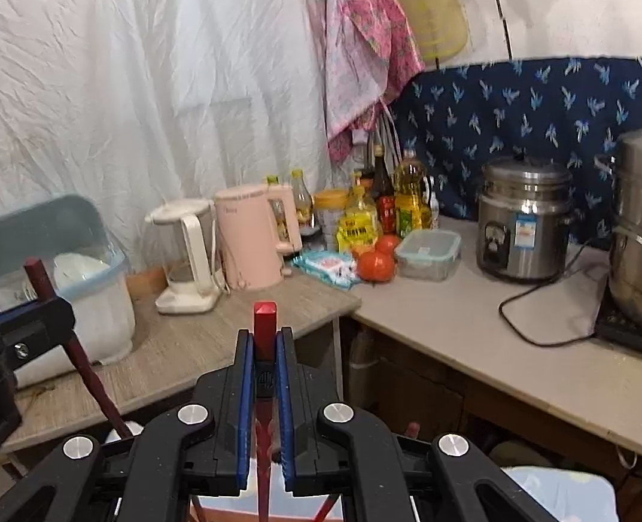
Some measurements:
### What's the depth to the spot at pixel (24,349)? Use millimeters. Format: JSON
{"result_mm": 91}

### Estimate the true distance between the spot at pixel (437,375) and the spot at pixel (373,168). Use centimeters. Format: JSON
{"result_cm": 64.0}

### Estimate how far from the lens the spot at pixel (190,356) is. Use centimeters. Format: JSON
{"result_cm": 63.5}

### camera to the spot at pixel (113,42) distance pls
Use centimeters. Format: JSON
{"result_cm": 64.6}

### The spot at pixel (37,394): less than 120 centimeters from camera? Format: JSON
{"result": true}

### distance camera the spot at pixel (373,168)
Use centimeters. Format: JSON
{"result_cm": 112.3}

